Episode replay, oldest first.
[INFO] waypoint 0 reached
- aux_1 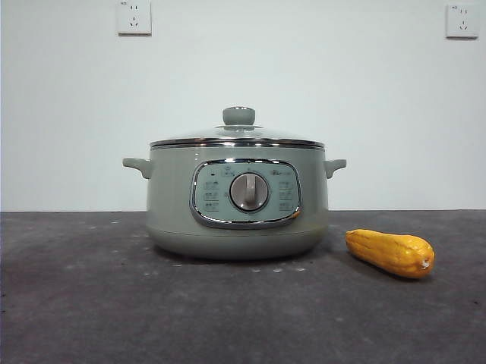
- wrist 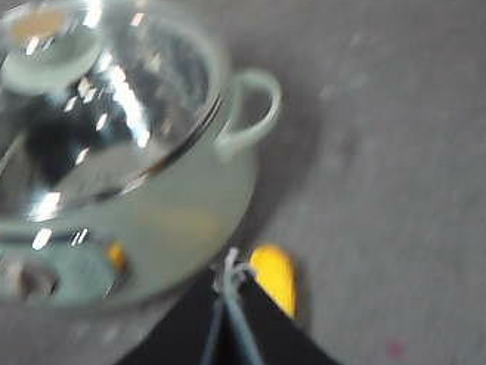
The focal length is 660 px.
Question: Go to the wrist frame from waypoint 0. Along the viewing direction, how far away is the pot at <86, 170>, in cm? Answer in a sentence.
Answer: That's 58.0 centimeters.

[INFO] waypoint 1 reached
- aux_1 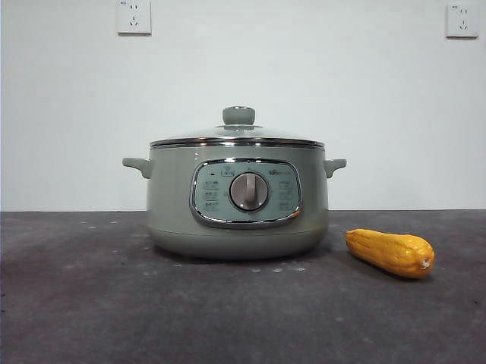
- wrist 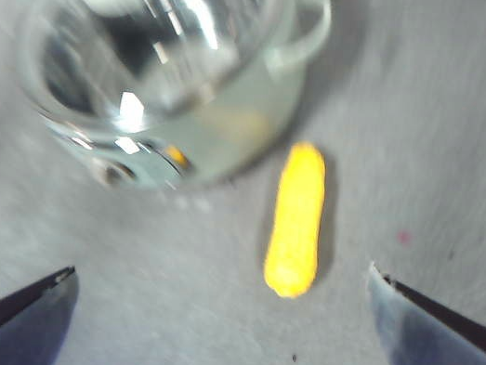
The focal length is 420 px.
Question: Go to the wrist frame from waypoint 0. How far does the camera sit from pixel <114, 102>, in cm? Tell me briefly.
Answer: Somewhere near 56.9 centimeters.

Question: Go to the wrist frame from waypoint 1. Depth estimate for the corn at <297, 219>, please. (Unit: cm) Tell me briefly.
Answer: 35.5 centimeters, roughly.

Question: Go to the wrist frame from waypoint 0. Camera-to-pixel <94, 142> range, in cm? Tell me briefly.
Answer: Close to 58.6 centimeters.

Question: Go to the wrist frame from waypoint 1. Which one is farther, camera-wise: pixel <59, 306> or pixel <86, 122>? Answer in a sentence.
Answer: Pixel <86, 122> is farther.

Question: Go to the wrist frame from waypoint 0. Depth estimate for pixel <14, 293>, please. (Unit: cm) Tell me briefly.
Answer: Looks like 44.2 centimeters.

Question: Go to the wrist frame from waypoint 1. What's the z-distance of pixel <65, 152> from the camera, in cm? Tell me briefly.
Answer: Around 47.1 centimeters.

